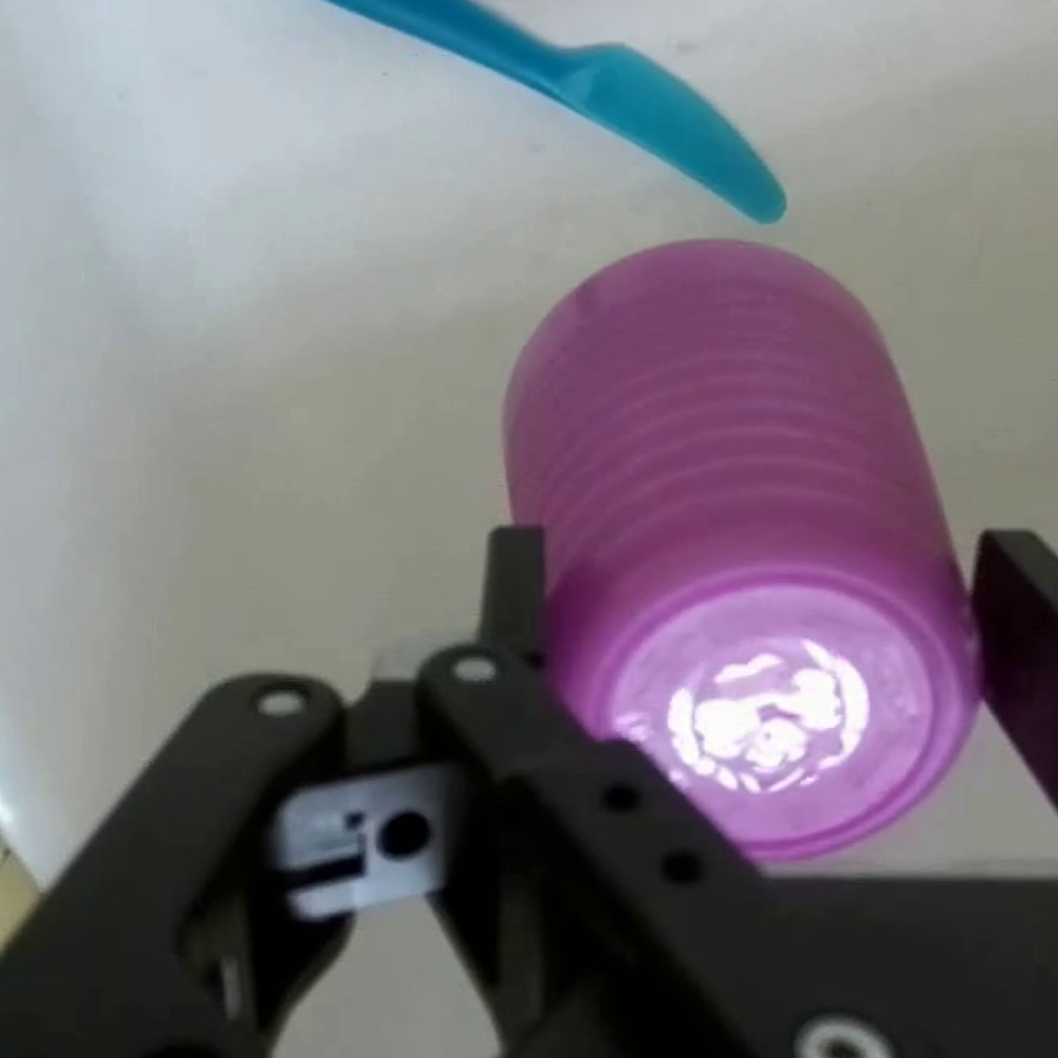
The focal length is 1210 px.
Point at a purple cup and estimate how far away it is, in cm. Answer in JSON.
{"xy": [761, 639], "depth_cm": 14.4}
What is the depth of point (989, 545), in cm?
15.9
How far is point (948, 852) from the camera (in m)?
0.49
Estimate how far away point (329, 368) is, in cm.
39.5
